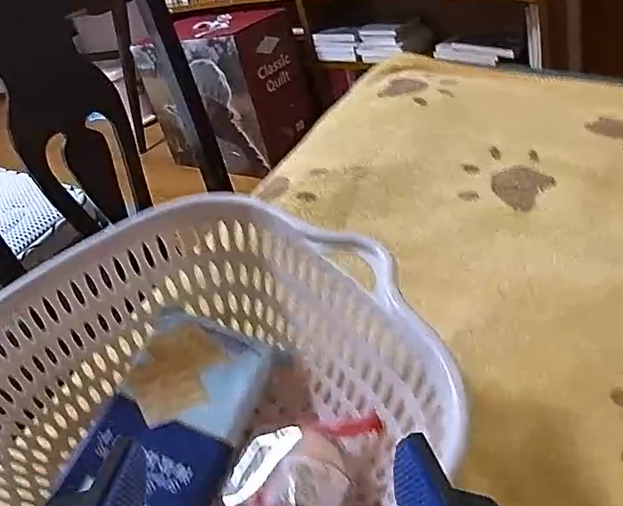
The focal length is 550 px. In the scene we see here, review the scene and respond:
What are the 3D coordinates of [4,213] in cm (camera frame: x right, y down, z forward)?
(-80.0, -12.0, 128.0)

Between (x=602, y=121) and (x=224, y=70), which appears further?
(x=224, y=70)

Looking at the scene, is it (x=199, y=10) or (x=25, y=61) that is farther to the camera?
(x=199, y=10)

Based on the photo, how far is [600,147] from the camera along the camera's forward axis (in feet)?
1.089

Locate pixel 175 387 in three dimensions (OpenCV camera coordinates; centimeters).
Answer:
(-5.4, 5.3, 20.8)

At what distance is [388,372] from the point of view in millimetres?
183

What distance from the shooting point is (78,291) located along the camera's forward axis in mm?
214

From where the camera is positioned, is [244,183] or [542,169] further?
[244,183]

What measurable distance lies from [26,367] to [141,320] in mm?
55

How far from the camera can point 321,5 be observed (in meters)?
1.742

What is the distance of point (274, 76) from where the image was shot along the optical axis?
1.740 metres

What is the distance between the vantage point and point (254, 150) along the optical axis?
1.833m

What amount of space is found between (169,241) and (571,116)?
304 mm

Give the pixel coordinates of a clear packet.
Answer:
(298, 476)

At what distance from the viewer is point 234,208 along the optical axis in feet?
0.737

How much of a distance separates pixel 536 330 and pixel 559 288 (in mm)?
31

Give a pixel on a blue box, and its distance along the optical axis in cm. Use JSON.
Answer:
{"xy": [168, 449], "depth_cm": 19.0}

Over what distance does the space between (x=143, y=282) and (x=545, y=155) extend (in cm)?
25.9

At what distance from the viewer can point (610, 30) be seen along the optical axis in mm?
1359
